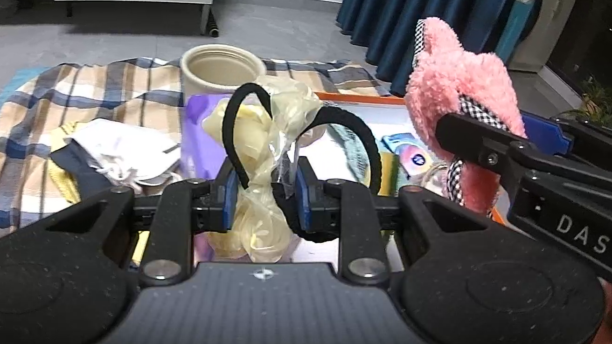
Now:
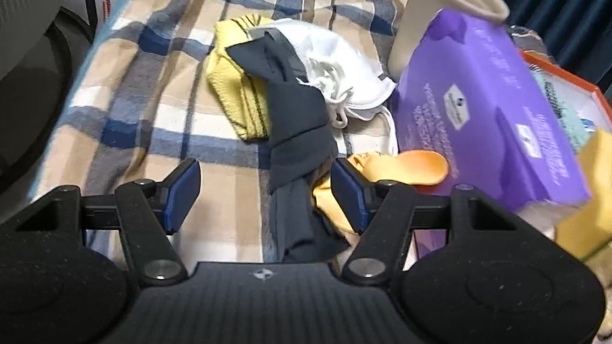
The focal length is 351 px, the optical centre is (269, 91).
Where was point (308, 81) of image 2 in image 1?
[101, 168]
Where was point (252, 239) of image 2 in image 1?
hidden
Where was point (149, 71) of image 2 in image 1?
[14, 173]
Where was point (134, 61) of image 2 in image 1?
[4, 167]
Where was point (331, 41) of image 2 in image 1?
[119, 135]
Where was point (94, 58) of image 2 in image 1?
out of view
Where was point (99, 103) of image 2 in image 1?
out of view
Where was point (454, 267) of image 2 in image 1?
on the gripper
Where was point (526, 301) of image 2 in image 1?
on the gripper
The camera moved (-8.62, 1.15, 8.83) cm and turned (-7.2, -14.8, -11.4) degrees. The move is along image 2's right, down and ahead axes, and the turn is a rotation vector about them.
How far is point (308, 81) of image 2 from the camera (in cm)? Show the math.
In image 1: (101, 168)
Lens distortion: too large to triangulate
Depth by eye ≈ 17.5 cm
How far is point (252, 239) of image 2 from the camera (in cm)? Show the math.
In image 1: hidden, so can't triangulate
Depth by eye ≈ 15.5 cm
